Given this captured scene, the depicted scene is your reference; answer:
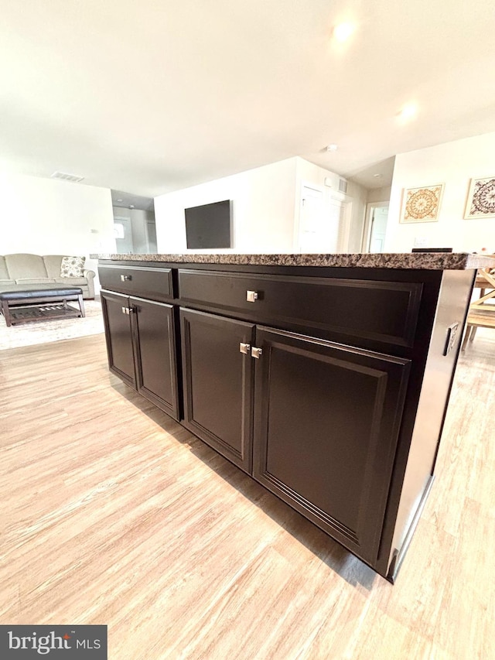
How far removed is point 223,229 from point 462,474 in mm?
4987

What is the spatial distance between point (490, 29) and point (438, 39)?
0.98 feet

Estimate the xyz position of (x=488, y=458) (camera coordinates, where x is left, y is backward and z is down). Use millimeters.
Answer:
(-1164, -1296, 620)

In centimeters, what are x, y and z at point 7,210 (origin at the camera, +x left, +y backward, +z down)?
(467, -521, -232)

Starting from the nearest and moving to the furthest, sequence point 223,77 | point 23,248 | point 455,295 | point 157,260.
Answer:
point 455,295 < point 157,260 < point 223,77 < point 23,248

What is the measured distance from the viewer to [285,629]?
0.67 meters

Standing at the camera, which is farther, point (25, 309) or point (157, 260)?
point (25, 309)

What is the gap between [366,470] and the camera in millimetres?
669

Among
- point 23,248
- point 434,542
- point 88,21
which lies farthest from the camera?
point 23,248

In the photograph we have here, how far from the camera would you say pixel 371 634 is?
66 centimetres

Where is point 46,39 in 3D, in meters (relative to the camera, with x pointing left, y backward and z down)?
(1.47, -1.96, -2.12)

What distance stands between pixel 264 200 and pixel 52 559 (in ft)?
15.9

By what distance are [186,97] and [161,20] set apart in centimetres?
90

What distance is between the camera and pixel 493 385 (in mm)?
2029

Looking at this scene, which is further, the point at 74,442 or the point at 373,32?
the point at 373,32

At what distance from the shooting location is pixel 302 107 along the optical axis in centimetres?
278

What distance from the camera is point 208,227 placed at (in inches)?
217

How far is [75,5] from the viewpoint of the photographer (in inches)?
66.2

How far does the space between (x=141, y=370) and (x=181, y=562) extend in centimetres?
94

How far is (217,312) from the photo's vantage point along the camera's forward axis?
0.98 metres

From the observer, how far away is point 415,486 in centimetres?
83

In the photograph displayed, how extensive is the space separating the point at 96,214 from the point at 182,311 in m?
6.58

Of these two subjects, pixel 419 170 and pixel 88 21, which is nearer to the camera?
pixel 88 21
